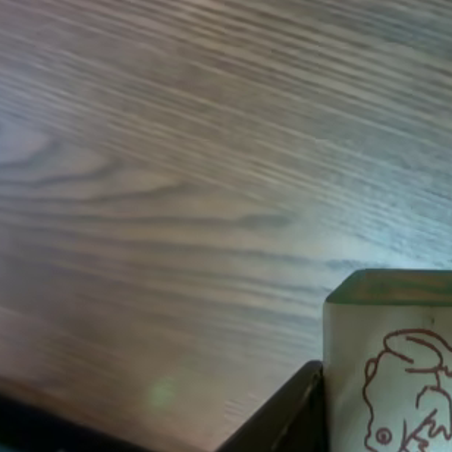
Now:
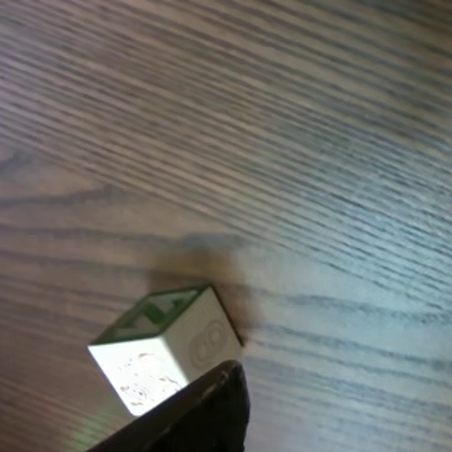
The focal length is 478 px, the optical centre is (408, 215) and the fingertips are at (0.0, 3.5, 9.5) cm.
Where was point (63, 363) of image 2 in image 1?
[145, 329]
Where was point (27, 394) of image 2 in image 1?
[115, 357]
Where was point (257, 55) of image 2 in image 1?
[294, 76]
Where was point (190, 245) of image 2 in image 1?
[246, 225]
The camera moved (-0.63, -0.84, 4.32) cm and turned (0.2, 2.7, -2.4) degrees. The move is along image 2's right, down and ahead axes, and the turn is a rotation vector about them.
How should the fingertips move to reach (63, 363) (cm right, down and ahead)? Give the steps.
In image 1: (145, 329)
Lens distortion: small
Without the rotation = (145, 329) rotated by (-0.2, -2.7, 2.4) degrees = (110, 322)
Shift in x = 110 - 63 = 47 px
Pixels from centre = 110 - 408 = -298 px
Depth = (focal length * move right - pixels from centre * move ahead) / shift = (478 * (-0.63) - (-298) * 4.32) / 47 = (-301.14 - (-1287.36)) / 47 = 986.22 / 47 = 21.0 cm
Right of the camera ≈ -15.3 cm
Down from the camera ≈ 6.6 cm
From the fingertips = (right, down, depth) - fingertips = (-15.3, 6.6, 21.0) - (0.0, 3.5, 9.5) = (-15.3, 3.1, 11.5) cm
Is that point where the fingertips would close? no
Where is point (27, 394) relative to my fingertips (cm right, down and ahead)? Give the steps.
In image 1: (115, 357)
Lens distortion: small
Without the rotation = (115, 357) rotated by (-0.2, -2.7, 2.4) degrees = (77, 350)
Shift in x = 77 - 27 = 50 px
Pixels from centre = 77 - 408 = -331 px
Depth = (focal length * move right - pixels from centre * move ahead) / shift = (478 * (-0.63) - (-331) * 4.32) / 50 = (-301.14 - (-1429.92)) / 50 = 1128.78 / 50 = 22.6 cm
Right of the camera ≈ -18.3 cm
Down from the camera ≈ 8.6 cm
From the fingertips = (right, down, depth) - fingertips = (-18.3, 8.6, 22.6) - (0.0, 3.5, 9.5) = (-18.3, 5.1, 13.1) cm
Is that point where the fingertips would close? no
